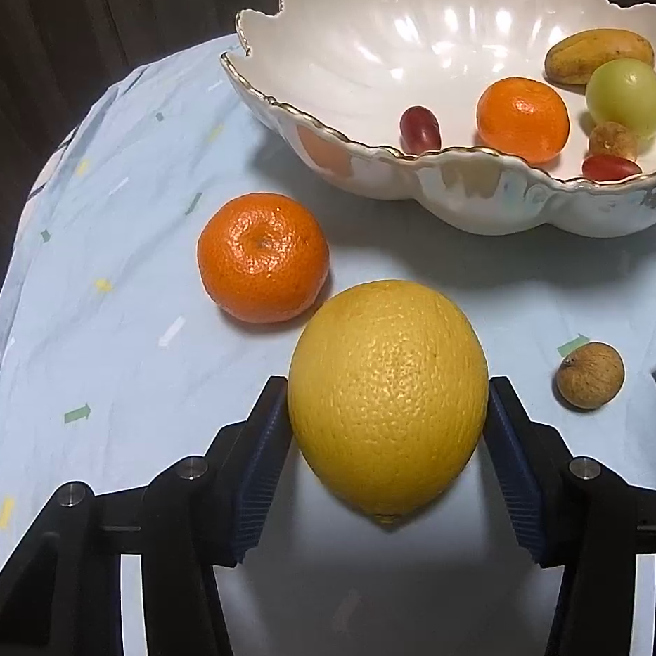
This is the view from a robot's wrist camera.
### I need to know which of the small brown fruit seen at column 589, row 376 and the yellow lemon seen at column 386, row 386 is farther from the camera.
small brown fruit

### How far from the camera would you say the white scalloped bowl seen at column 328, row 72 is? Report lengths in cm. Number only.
24.2

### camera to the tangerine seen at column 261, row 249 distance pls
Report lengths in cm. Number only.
13.8

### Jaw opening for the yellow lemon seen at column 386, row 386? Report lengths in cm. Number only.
5.1

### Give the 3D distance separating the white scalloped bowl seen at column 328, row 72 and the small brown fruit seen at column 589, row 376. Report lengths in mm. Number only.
220

